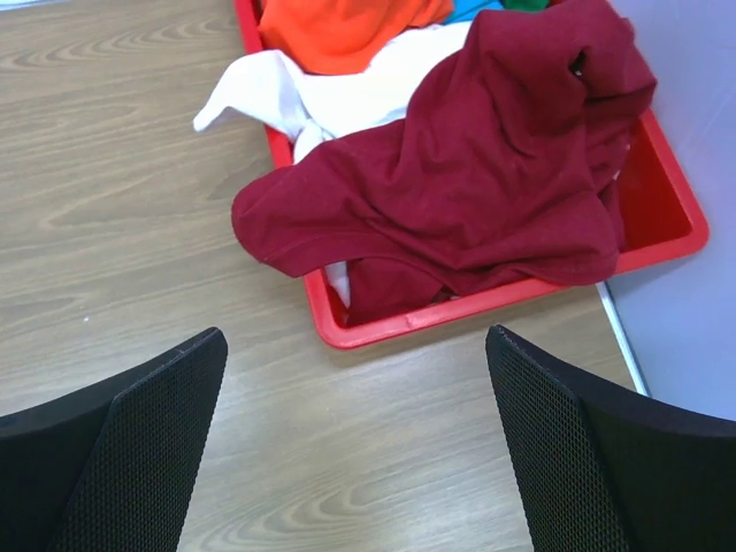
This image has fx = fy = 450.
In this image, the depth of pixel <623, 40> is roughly 10.4in.
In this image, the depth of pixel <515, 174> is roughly 12.8in.
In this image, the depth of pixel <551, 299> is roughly 15.2in.
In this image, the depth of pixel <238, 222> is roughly 11.2in.
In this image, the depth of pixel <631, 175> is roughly 14.4in.
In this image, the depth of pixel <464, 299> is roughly 11.9in.
